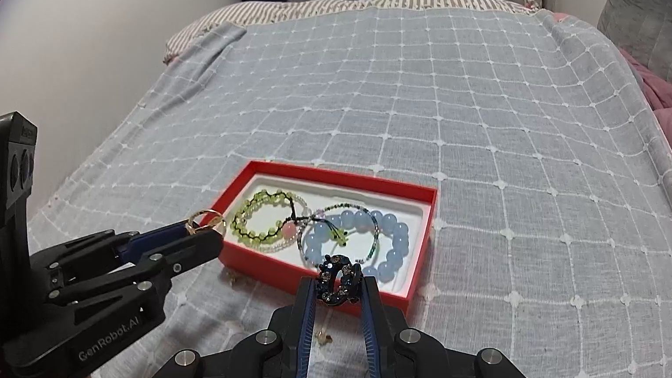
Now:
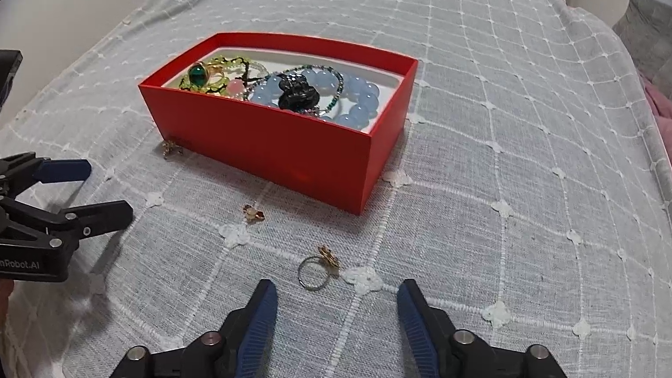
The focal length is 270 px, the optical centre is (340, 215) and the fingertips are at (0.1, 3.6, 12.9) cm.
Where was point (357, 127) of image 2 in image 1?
[396, 281]
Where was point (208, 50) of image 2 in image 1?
[247, 178]
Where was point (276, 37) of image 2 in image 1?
[309, 170]
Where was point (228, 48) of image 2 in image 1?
[265, 176]
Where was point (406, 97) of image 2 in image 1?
[431, 224]
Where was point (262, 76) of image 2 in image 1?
[307, 215]
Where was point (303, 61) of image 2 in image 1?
[338, 195]
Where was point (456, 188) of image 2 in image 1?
[476, 291]
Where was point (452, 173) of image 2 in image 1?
[472, 277]
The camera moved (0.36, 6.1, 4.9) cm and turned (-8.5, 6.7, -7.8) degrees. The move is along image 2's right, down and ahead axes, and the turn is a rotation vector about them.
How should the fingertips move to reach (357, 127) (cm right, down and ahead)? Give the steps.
In image 1: (396, 281)
Lens distortion: small
With the camera's turn undone = (396, 281) rotated by (8.5, -6.7, 7.8) degrees = (356, 244)
Shift in y = 244 - 127 = 117 px
Pixels from centre = 244 - 215 = 29 px
Depth = (focal length * move down - pixels from centre * move ahead) / shift = (270 * 6.1 - 29 * 4.9) / 117 = (1647 - 142.1) / 117 = 1504.9 / 117 = 12.9 cm
Right of the camera = (x - centre x) * depth / focal length = (357 - 340) * 12.9 / 270 = 0.8 cm
Down from the camera = (y - centre y) * depth / focal length = (127 - 215) * 12.9 / 270 = -4.2 cm
From the fingertips = (right, down, depth) - fingertips = (0.8, -4.2, 12.9) - (0.1, 3.6, 12.9) = (0.7, -7.8, 0.0) cm
Between the fingers? no
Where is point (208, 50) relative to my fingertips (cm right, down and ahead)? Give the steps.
In image 1: (247, 178)
Lens distortion: too large to triangulate
Estimated depth ≈ 18.5 cm
Right of the camera ≈ -11.7 cm
Down from the camera ≈ -14.6 cm
From the fingertips = (right, down, depth) - fingertips = (-11.7, -14.6, 18.5) - (0.1, 3.6, 12.9) = (-11.8, -18.2, 5.6) cm
Between the fingers? no
